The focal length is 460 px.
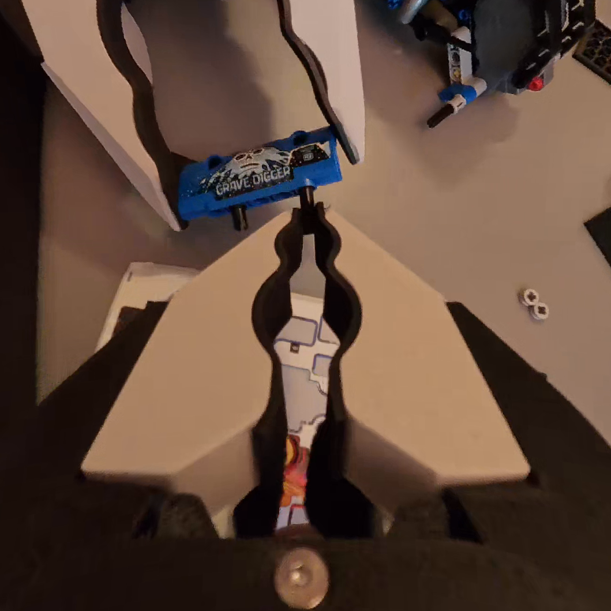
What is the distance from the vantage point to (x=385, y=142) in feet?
0.692

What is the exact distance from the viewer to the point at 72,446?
69mm

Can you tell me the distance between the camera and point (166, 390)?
0.077 meters

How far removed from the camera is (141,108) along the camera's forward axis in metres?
0.136

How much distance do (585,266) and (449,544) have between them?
0.212 meters

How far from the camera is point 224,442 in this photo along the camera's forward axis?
7.0cm

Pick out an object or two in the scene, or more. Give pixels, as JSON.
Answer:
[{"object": "small black pin", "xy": [307, 197]}]

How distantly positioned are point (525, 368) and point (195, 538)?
59 mm

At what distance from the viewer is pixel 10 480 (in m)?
0.065

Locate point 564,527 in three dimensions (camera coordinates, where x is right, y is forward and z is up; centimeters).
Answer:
(3.2, 6.1, -2.7)

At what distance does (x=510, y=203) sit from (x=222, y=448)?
201 millimetres

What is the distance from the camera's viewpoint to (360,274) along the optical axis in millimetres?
102

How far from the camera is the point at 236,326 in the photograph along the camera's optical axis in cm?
8.9

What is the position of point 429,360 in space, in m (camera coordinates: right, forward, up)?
(0.022, 0.083, -0.009)
